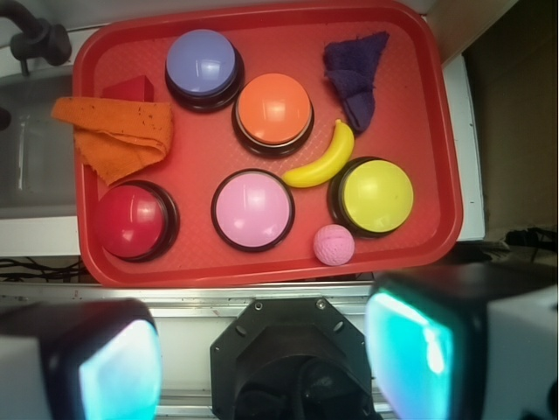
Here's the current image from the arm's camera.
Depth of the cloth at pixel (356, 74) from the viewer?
Around 11.7in.

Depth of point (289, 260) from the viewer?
Around 12.0in.

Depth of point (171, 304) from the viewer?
Around 11.6in.

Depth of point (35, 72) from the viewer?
Around 12.5in.

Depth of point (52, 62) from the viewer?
Around 12.4in.

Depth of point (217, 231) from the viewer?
Around 11.6in.

